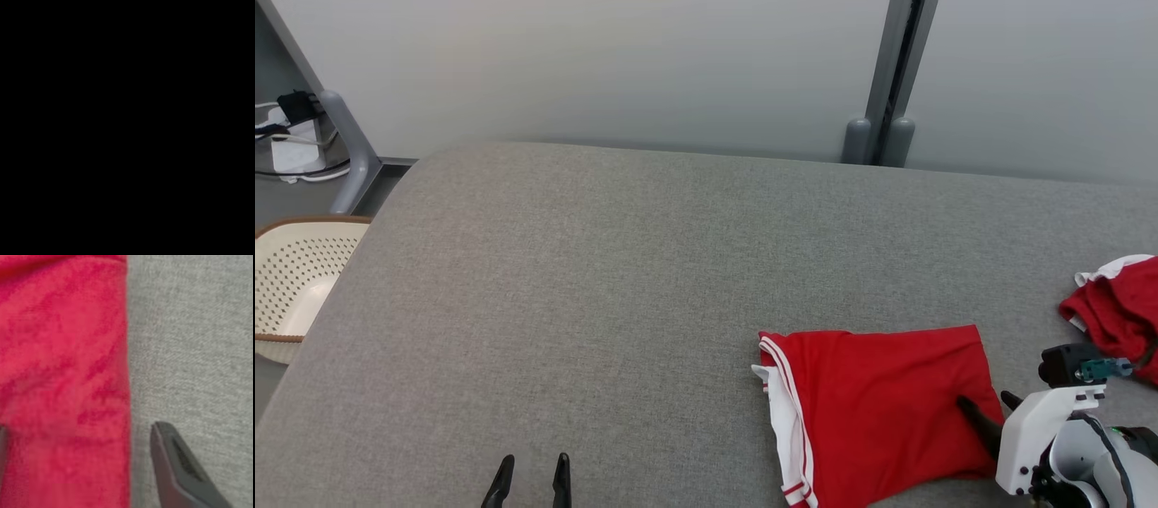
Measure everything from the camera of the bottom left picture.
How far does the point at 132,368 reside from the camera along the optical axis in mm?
119

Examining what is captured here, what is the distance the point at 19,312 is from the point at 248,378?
0.249ft

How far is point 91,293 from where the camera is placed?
10.6 cm

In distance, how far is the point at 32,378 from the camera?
0.339 ft

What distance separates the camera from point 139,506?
0.108 m

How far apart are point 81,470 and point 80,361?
0.102 feet

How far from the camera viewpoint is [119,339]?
0.107m

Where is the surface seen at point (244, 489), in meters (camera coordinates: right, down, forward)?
(0.034, 0.032, 0.110)

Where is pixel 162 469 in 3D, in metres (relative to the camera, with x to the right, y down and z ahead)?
(0.009, 0.022, 0.092)

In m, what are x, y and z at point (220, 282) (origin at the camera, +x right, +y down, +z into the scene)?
(0.032, -0.035, 0.129)

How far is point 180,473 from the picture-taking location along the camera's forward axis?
8.5cm

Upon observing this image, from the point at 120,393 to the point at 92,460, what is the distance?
0.021 metres

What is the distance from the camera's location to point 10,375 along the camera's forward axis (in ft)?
0.339

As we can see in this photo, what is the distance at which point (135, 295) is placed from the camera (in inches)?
4.98

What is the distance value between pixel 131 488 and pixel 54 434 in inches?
1.16

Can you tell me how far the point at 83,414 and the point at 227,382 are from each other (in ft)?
0.160

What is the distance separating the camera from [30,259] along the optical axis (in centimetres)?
10.9
